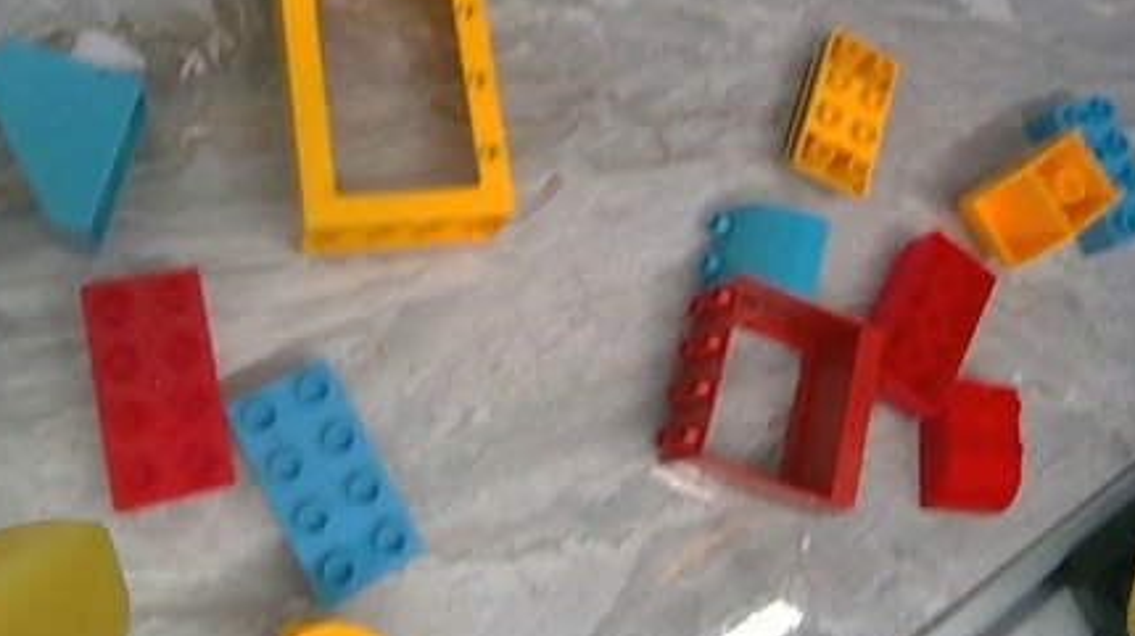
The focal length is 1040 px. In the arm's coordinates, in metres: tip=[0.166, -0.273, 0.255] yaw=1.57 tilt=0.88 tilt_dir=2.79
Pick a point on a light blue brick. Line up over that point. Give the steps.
Light blue brick: pixel (328, 476)
Going straight down, the gripper lands at: (329, 581)
Gap right in the picture: about -0.002 m
Gap up in the picture: about 0.028 m
Picture right, in the arm's axes = (cos(yaw), sin(yaw)) = (cos(1.57), sin(1.57)) = (0.001, 1.000)
Picture up, in the arm's axes = (-sin(yaw), cos(yaw)) = (-1.000, 0.001)
Move = gap right * picture right + gap up * picture up = -0.002 * (0.001, 1.000) + 0.028 * (-1.000, 0.001) = (-0.028, -0.002) m
New position = tip + move = (0.166, -0.273) + (-0.028, -0.002) = (0.138, -0.275) m
Length of the move = sqrt((-0.028)^2 + (-0.002)^2) = 0.028 m
Lined up before the move (within 0.02 m)? 0.028 >= 0.02, so no
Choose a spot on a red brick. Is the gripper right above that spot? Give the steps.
Red brick: pixel (157, 383)
Going straight down, the gripper lands at: (329, 581)
Gap right in the picture: about -0.051 m
Gap up in the picture: about 0.051 m
Picture right, in the arm's axes = (cos(yaw), sin(yaw)) = (cos(1.57), sin(1.57)) = (0.001, 1.000)
Picture up, in the arm's axes = (-sin(yaw), cos(yaw)) = (-1.000, 0.001)
Move = gap right * picture right + gap up * picture up = -0.051 * (0.001, 1.000) + 0.051 * (-1.000, 0.001) = (-0.051, -0.051) m
New position = tip + move = (0.166, -0.273) + (-0.051, -0.051) = (0.115, -0.324) m
Length of the move = sqrt((-0.051)^2 + (-0.051)^2) = 0.072 m
Lined up (within 0.02 m)? 0.072 >= 0.02, so no
